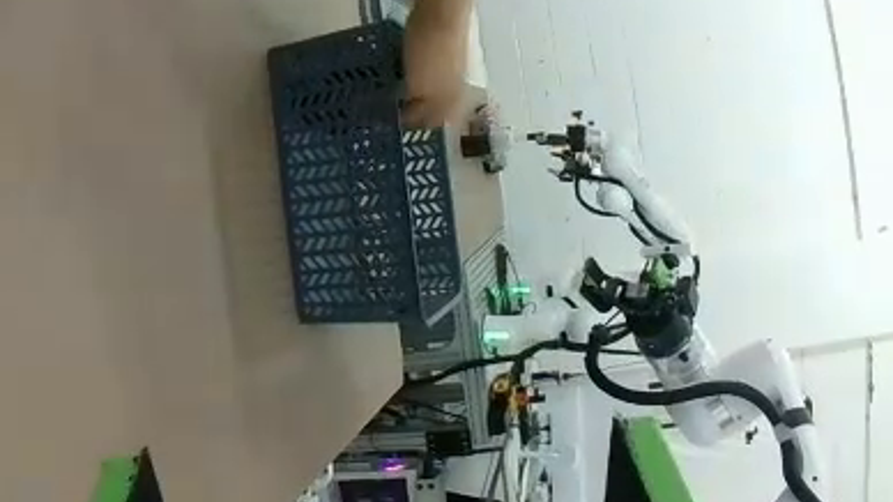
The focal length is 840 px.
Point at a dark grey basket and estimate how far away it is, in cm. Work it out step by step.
Pixel: (367, 183)
Opposite edges: (347, 31), (382, 322)
Apparent size = sqrt((382 - 347)^2 + (322 - 31)^2) = 293 px
Real size ≈ 27.1 cm
Depth = focal length * real size / apparent size = 840 * 27.1 / 293 = 77.7 cm
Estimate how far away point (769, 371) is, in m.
1.00
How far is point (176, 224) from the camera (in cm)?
60.3
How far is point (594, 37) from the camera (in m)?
4.01
